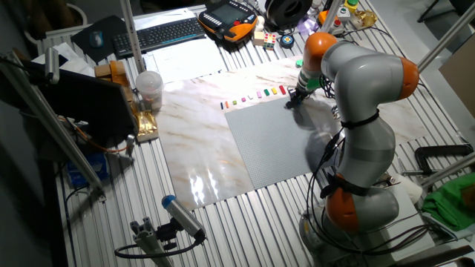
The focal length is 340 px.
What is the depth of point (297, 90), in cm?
149.6
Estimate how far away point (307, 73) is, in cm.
134.1
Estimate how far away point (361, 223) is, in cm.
95.7
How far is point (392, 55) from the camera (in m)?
0.882
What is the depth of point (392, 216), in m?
0.979
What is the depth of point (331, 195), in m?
0.986
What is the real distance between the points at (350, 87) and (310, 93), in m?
0.701
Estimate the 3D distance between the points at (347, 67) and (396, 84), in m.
0.128
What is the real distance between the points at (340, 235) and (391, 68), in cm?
49.6
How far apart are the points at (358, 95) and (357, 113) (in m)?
0.051
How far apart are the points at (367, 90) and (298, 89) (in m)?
0.634
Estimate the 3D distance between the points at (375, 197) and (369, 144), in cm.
17.9
